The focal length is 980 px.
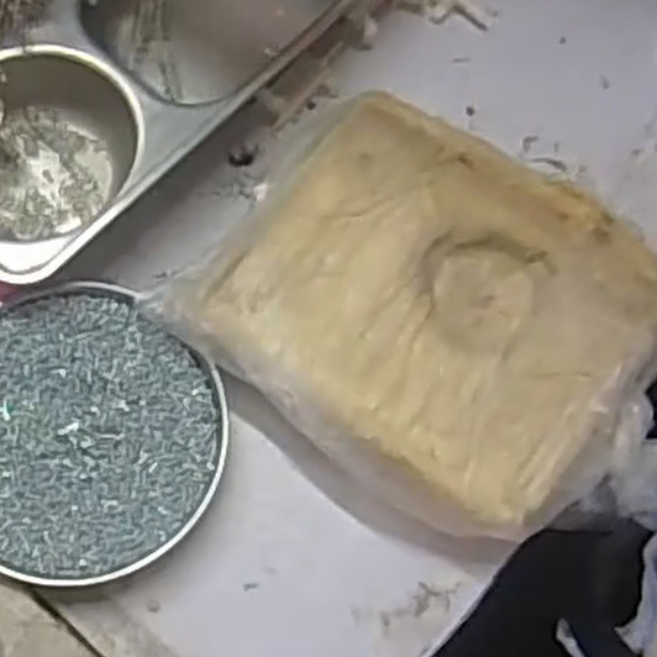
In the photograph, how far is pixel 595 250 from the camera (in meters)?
0.47

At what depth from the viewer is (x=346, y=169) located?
0.48 meters

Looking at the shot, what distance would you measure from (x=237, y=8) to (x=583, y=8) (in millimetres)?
179

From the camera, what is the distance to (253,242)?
462 mm

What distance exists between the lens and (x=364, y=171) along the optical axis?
479 millimetres

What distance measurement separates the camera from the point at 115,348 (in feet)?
1.47

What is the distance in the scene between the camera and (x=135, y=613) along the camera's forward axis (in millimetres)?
420

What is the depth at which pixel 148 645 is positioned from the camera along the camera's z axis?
0.42 meters

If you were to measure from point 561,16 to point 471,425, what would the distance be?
0.781 feet

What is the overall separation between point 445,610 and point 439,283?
0.15m

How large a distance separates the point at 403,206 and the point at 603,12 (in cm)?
16.9

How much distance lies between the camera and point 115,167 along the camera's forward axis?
1.611 ft

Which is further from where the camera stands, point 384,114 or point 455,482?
point 384,114

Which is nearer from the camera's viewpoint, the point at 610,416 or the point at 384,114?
the point at 610,416

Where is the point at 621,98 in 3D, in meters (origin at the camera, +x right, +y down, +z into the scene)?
(0.145, -0.113, 0.540)

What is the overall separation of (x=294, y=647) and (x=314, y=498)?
68mm

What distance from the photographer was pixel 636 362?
0.45 metres

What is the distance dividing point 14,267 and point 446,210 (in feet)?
0.66

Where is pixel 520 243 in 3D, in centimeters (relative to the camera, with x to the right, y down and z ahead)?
(8.7, -3.7, 48.1)

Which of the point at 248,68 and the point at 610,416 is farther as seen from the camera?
the point at 248,68

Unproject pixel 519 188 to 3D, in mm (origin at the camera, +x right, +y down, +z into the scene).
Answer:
(85, -62, 479)
